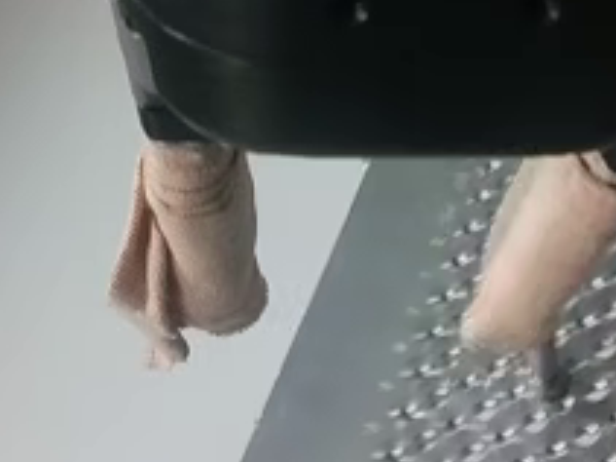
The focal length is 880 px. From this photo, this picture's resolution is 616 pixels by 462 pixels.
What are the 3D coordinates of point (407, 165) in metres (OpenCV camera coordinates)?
(0.051, -0.034, 0.453)

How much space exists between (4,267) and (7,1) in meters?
0.735

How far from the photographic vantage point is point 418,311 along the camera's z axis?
15.65 inches

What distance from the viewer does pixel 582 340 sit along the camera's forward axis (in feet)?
1.216

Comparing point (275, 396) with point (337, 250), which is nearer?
point (275, 396)

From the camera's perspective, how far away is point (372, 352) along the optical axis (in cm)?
39.0

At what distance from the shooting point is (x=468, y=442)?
354 mm

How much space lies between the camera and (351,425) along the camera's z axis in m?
0.370

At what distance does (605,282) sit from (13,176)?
1336 millimetres

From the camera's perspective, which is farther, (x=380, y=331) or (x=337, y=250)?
(x=337, y=250)

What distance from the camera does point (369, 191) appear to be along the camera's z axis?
0.449 meters

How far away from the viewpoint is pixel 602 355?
36.7 cm

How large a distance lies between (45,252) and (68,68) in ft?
1.467

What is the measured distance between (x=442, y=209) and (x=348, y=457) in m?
0.133

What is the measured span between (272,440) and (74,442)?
2.908 feet

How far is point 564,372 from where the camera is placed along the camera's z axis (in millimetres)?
363

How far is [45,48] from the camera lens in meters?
1.764

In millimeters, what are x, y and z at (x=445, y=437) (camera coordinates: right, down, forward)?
(56, 84, 358)

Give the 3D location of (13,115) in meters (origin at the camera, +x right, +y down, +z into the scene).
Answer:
(-0.544, -0.213, 1.656)

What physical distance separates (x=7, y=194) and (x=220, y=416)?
637mm
